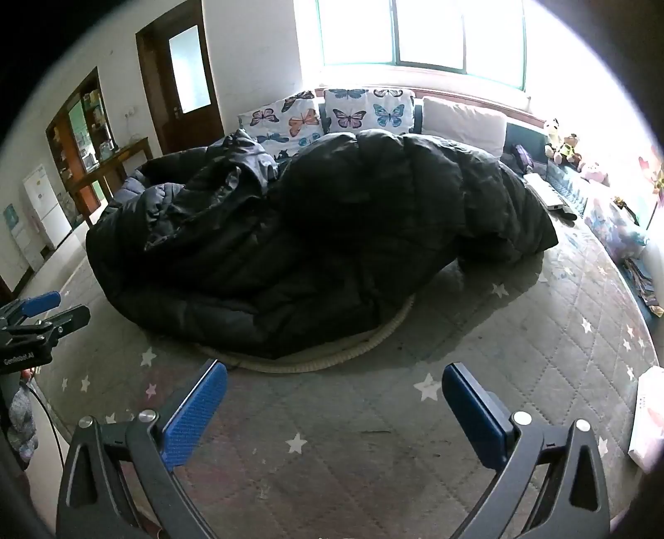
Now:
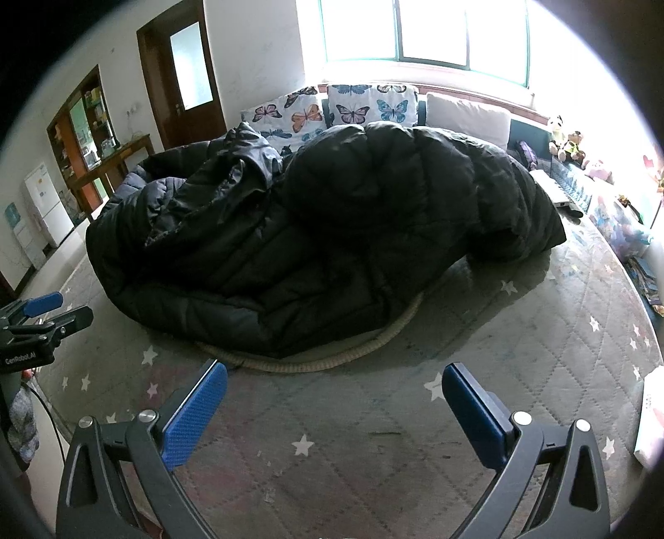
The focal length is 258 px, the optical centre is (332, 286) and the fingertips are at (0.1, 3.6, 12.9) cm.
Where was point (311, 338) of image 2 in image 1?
[305, 339]
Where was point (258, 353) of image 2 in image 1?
[253, 354]
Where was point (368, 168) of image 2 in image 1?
[359, 174]
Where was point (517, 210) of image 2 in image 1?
[504, 215]
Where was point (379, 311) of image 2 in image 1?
[370, 313]
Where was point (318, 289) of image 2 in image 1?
[311, 292]
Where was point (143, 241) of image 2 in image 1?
[143, 246]
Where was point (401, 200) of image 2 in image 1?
[391, 205]
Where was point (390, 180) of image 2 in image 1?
[380, 186]
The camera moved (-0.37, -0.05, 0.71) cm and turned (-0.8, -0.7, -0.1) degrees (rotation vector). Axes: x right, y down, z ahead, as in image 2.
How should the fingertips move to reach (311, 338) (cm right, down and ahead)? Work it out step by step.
Same point in image 1: (305, 339)
Lens distortion: small
Without the rotation = (305, 339) rotated by (0.8, 0.7, 0.1) degrees = (308, 335)
Shift in x = 308 - 311 = -3 px, too small to triangulate
Depth by eye ≈ 19.4 cm
Right of the camera = (x - centre x) · depth / focal length = (311 - 332) · 19.4 / 258 = -1.6 cm
Down from the camera = (y - centre y) · depth / focal length = (338 - 286) · 19.4 / 258 = 3.9 cm
Offset = (right, down, depth) - fingertips = (-1.6, 3.9, 19.4) - (0.1, 3.6, 12.9) = (-1.7, 0.3, 6.5) cm
Between the fingers? no
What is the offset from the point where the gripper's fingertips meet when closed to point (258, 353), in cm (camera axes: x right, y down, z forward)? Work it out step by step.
Same point in image 1: (253, 354)
Lens distortion: small
Without the rotation = (253, 354) rotated by (0.8, 0.7, 0.1) degrees = (257, 350)
Shift in y = 350 - 353 = -3 px, too small to triangulate
Depth by eye ≈ 20.2 cm
Right of the camera ≈ -6.1 cm
Down from the camera ≈ 5.5 cm
Offset = (right, down, depth) - fingertips = (-6.1, 5.5, 20.2) - (0.1, 3.6, 12.9) = (-6.2, 1.9, 7.3) cm
Between the fingers? no
